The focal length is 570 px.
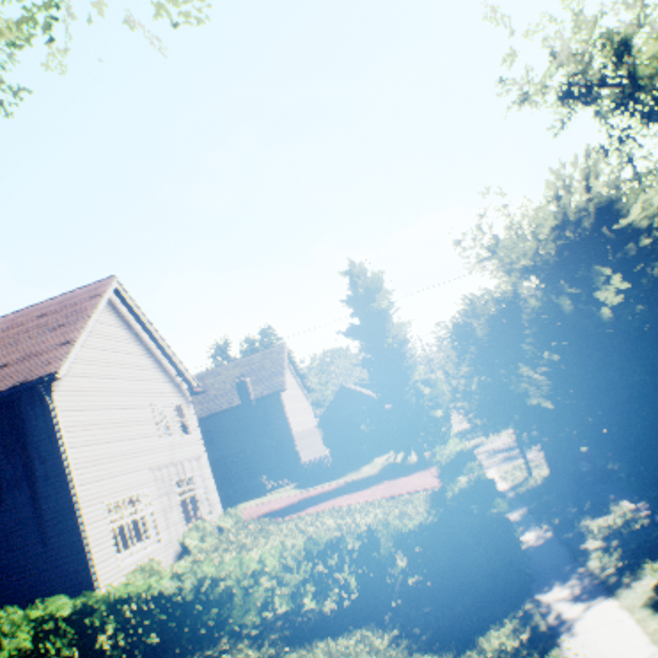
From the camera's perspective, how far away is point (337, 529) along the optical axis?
20.9 metres

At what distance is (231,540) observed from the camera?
70.8 feet

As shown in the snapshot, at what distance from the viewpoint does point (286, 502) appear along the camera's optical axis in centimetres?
3335

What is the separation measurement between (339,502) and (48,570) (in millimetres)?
13972

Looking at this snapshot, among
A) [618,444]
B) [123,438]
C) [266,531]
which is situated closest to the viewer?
[618,444]

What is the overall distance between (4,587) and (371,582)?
12.0 metres

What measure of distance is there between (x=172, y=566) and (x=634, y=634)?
52.3 ft

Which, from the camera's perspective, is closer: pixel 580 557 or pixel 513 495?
pixel 580 557

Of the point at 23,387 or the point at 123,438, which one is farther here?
the point at 123,438

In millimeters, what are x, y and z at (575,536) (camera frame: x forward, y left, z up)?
(12556, -5642, -4730)

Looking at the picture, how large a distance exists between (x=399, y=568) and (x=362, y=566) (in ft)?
3.97

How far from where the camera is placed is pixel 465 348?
22.0 meters

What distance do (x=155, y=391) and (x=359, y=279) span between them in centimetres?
1829

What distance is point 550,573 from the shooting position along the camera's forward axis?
11.0 m

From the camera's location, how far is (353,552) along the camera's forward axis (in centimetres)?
1227

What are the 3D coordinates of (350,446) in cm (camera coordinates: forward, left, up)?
(4389, -181, -908)

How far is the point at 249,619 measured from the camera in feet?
39.6

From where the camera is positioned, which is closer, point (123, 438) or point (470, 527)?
point (470, 527)

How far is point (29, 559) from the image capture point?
17.4 metres

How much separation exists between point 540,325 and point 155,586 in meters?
10.0

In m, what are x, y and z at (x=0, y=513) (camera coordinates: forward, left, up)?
(17.72, 9.72, -5.53)

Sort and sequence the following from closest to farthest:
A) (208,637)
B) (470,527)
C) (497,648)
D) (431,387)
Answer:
(497,648), (470,527), (208,637), (431,387)

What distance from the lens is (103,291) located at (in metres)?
22.4
